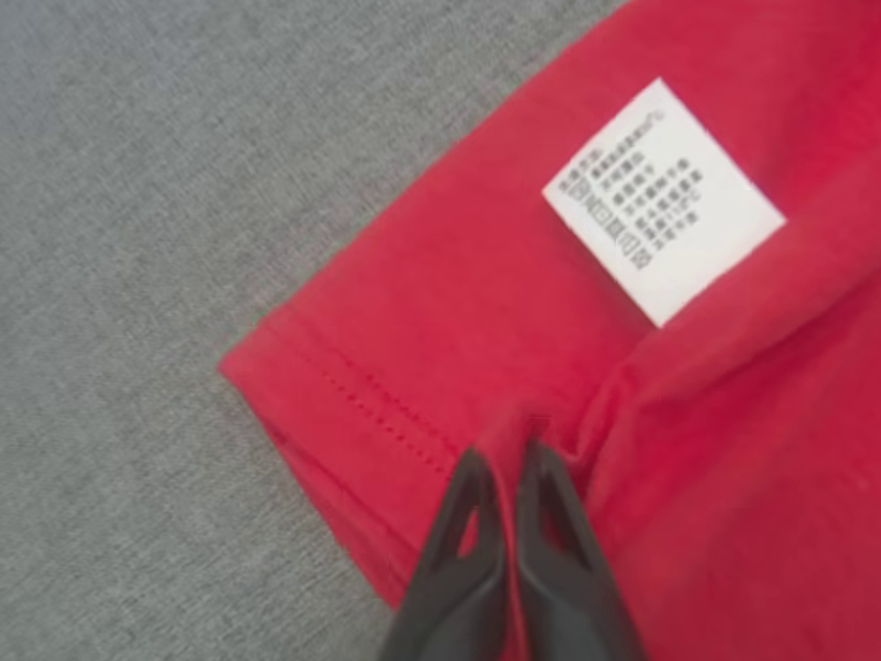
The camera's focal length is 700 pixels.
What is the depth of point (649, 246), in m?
0.12
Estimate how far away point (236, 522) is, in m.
0.14
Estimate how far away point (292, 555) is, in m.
0.14
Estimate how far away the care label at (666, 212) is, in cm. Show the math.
Physical span ≈ 3.2 cm
Edges: (596, 133), (721, 275)
Span in the image = sqrt((721 - 596)^2 + (275 - 133)^2) = 189 px
Distance from the camera = focal length * physical span / span in the image = 700 * 3.2 / 189 = 11.9 cm
